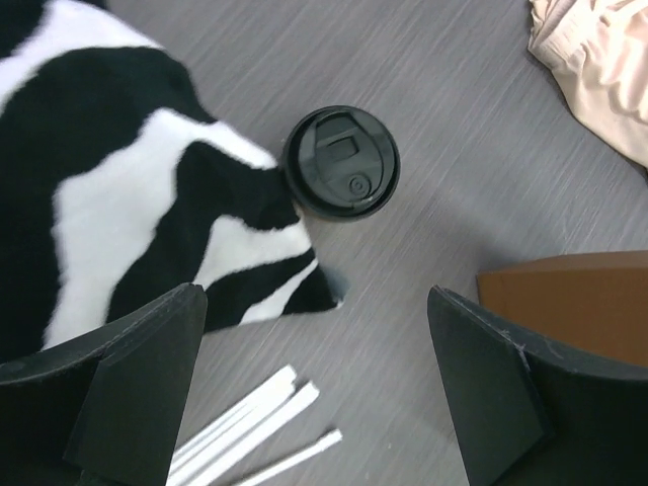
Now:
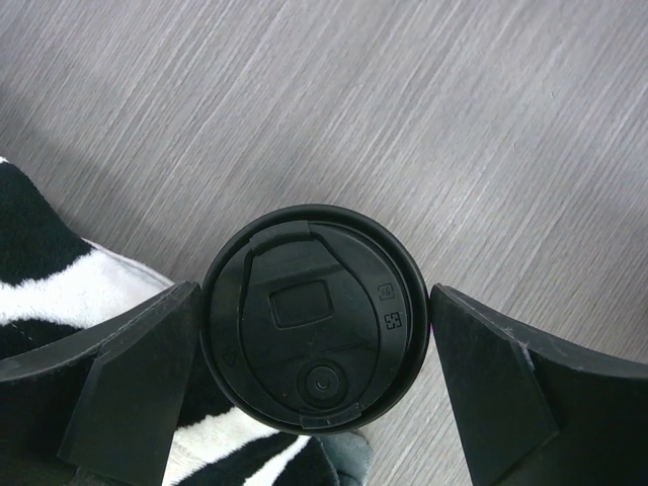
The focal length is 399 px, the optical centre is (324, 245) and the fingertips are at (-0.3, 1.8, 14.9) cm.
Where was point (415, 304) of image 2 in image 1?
[395, 162]
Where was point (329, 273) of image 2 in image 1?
[355, 133]
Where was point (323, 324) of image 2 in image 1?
[355, 157]
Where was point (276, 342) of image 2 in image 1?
[334, 167]
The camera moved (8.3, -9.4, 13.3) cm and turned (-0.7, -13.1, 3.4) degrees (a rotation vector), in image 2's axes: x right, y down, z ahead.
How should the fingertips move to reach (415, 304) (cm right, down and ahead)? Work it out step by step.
Match in image 1: (395, 162)
Lens distortion: small
Without the rotation = (395, 162) rotated by (0.7, 13.1, -3.4) degrees = (489, 144)
Parallax in y = 144 − 304 = -160 px
Pixels from centre = 144 − 245 = -101 px
Depth = (focal length × move down − pixels from centre × move ahead) / parallax = (399 × (-9.4) − (-101) × 13.3) / (-160) = (-3750.6 − (-1343.3)) / (-160) = -2407.3 / (-160) = 15.0 cm
Right of the camera = (x − centre x) × depth / focal length = (415 − 324) × 15.0 / 399 = 3.4 cm
Down from the camera = (y − centre y) × depth / focal length = (304 − 245) × 15.0 / 399 = 2.2 cm
From the fingertips = (right, down, depth) − fingertips = (3.4, 2.2, 15.0) − (-0.3, 1.8, 14.9) = (3.7, 0.4, 0.1) cm
Is that point where the fingertips would close? maybe
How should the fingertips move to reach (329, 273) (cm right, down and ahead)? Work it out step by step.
Match in image 1: (355, 133)
Lens distortion: small
Without the rotation = (355, 133) rotated by (0.7, 13.1, -3.4) degrees = (443, 118)
Parallax in y = 118 − 273 = -155 px
Pixels from centre = 118 − 245 = -127 px
Depth = (focal length × move down − pixels from centre × move ahead) / parallax = (399 × (-9.4) − (-127) × 13.3) / (-155) = (-3750.6 − (-1689.1)) / (-155) = -2061.5 / (-155) = 13.3 cm
Right of the camera = (x − centre x) × depth / focal length = (329 − 324) × 13.3 / 399 = 0.2 cm
Down from the camera = (y − centre y) × depth / focal length = (273 − 245) × 13.3 / 399 = 0.9 cm
From the fingertips = (right, down, depth) − fingertips = (0.2, 0.9, 13.3) − (-0.3, 1.8, 14.9) = (0.5, -0.9, -1.6) cm
Is that point where the fingertips would close? no
